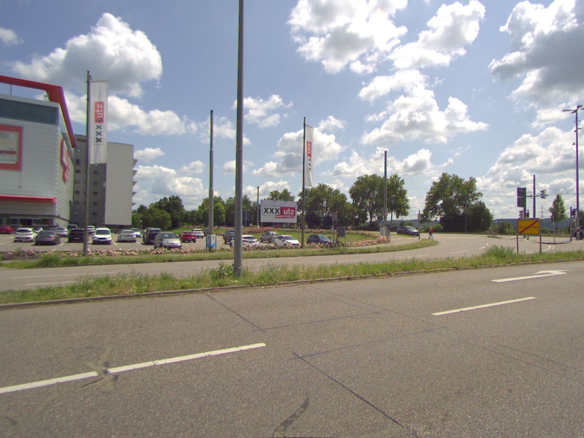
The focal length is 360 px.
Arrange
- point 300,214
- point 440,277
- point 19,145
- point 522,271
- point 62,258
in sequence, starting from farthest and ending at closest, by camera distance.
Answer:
point 19,145, point 300,214, point 62,258, point 522,271, point 440,277

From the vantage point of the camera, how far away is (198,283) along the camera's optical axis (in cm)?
770

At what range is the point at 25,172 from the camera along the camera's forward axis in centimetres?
6971

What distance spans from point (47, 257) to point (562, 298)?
20083mm

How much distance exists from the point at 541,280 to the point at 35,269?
55.3ft

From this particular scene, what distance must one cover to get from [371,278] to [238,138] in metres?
4.72

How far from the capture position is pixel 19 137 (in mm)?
69326

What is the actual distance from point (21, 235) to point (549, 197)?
88.3 m

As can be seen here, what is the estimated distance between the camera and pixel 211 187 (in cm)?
2598

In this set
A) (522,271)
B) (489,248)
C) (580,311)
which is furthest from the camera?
(489,248)

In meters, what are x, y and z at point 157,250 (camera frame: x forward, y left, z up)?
(24.66, 9.10, -2.07)

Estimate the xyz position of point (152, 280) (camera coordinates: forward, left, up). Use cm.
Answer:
(731, 280, -119)

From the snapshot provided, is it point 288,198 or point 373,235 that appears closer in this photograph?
point 373,235

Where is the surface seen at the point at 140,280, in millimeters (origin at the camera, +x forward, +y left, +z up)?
(7537, 3139, -1219)

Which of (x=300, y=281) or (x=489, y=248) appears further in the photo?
(x=489, y=248)

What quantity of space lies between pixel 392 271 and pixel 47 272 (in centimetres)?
1152

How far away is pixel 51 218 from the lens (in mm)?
71540

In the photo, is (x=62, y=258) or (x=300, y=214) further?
(x=300, y=214)

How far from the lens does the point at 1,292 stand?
21.8 feet

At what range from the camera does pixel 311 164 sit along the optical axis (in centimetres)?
3097

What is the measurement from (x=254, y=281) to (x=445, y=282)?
4.52 m

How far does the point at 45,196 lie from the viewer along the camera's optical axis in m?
66.7

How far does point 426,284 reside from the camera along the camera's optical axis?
820 centimetres
